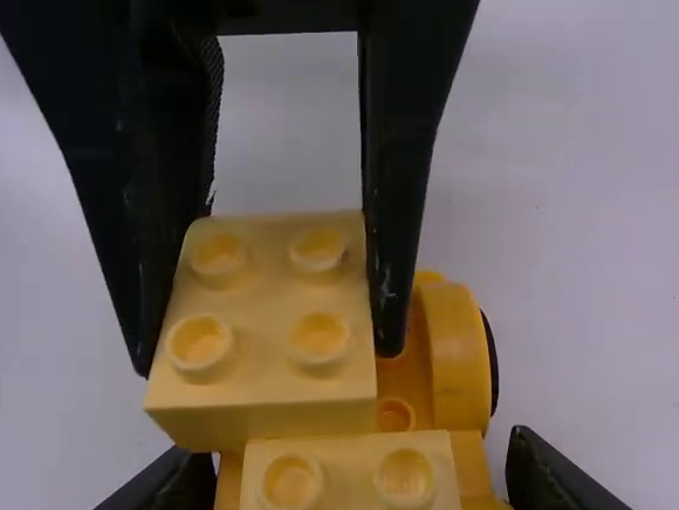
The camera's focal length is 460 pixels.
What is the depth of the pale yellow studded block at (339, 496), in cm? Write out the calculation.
Real size ≈ 3.1 cm
Endpoints: (240, 496), (459, 496)
Size in the image = 459 - 240 = 219 px
Depth = focal length * real size / size in the image = 460 * 3.1 / 219 = 6.5 cm
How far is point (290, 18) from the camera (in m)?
0.102
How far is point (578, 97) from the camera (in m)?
0.204
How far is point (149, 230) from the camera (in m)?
0.064
